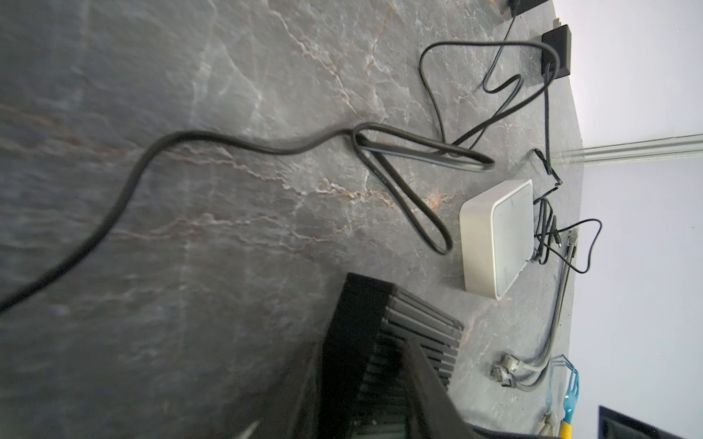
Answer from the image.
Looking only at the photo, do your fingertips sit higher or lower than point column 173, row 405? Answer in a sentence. The fingertips are higher in the photo.
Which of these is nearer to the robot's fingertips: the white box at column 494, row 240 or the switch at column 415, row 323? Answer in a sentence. Of the white box at column 494, row 240 and the switch at column 415, row 323, the one the claw is nearest to is the switch.
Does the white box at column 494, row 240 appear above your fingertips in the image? Yes.
